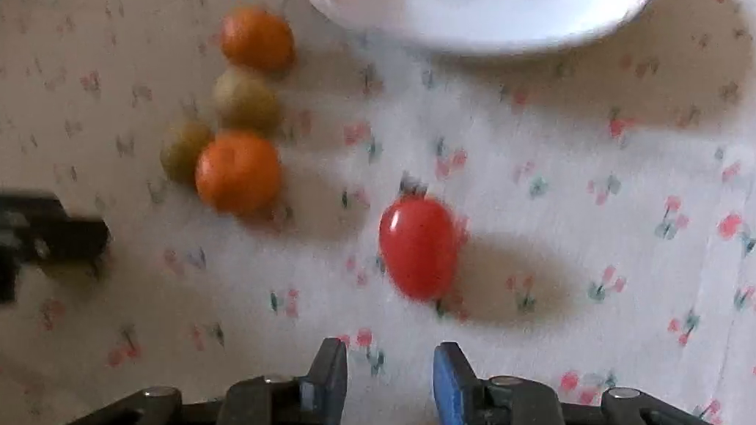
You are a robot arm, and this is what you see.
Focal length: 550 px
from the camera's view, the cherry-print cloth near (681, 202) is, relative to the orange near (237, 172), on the right.
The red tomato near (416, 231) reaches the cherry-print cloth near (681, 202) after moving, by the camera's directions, 11.1 centimetres to the right, 1.2 centimetres up and 2.3 centimetres forward.
